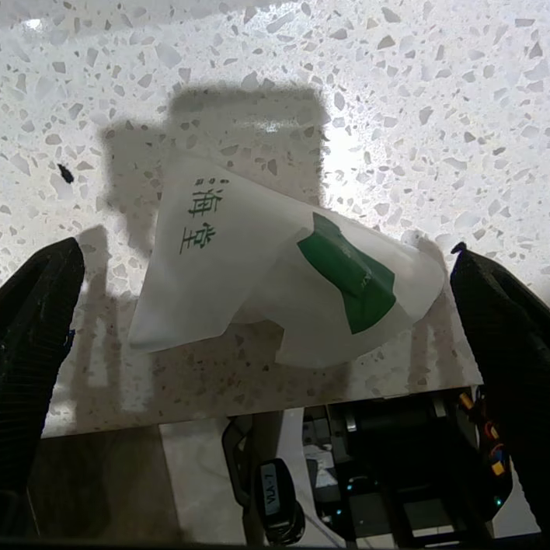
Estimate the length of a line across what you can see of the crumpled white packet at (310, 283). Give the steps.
Real span ≈ 7.4 cm
Opposite edges: (152, 249), (429, 310)
Apparent span = sqrt((429 - 152)^2 + (310 - 249)^2) = 284 px
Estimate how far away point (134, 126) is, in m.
0.15
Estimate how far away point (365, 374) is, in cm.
16.3
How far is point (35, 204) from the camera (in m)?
0.16
